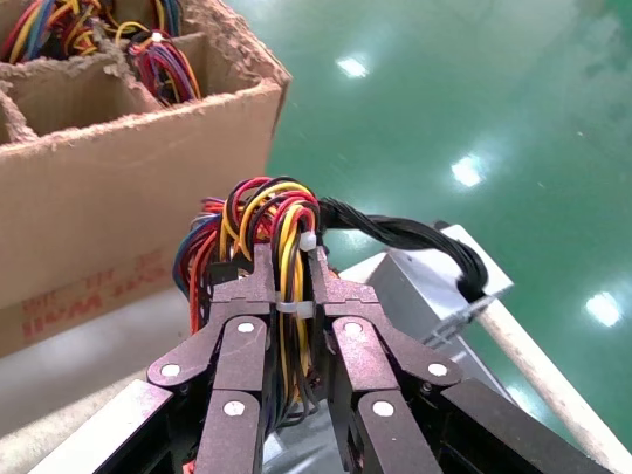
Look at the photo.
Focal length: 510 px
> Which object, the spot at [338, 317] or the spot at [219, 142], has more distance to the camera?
The spot at [219, 142]
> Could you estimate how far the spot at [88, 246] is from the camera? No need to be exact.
0.36 m
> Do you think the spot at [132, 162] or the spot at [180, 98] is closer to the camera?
The spot at [132, 162]
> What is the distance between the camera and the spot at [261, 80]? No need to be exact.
0.41 m
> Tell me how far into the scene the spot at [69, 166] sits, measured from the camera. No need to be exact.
0.30 m
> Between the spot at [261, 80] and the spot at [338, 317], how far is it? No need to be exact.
0.33 m
